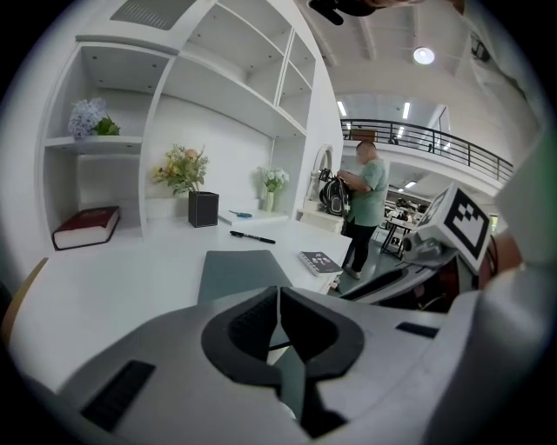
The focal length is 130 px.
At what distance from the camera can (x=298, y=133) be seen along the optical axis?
2.164ft

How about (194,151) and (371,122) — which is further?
(371,122)

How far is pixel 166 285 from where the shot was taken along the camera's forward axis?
164 mm

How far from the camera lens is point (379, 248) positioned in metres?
3.10

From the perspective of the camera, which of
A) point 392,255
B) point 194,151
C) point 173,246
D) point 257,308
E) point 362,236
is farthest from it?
point 392,255

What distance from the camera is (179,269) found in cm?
20.8

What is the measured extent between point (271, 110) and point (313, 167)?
105.1 cm

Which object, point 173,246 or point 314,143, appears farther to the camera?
point 314,143

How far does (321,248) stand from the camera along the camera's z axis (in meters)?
0.44

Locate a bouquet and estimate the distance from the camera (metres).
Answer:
[181, 169], 0.388 metres

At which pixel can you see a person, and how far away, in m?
(365, 204), 1.140 m

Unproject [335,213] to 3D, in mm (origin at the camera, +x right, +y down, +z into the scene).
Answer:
(576, -88, 1263)

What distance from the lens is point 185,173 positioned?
0.40 meters

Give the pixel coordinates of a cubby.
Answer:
(88, 187)

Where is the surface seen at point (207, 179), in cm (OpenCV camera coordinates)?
(-33.6, -20.3, 56.5)

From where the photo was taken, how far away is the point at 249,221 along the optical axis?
568mm

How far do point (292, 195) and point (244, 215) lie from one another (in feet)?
1.09

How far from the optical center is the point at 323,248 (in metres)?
0.44

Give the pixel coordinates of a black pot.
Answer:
[202, 209]

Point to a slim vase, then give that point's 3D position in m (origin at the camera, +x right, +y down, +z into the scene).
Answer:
(271, 202), at (-0.047, -0.123, 0.830)

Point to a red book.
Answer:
(85, 227)

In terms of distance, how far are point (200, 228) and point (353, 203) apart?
132.7 centimetres

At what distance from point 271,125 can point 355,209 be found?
1080mm
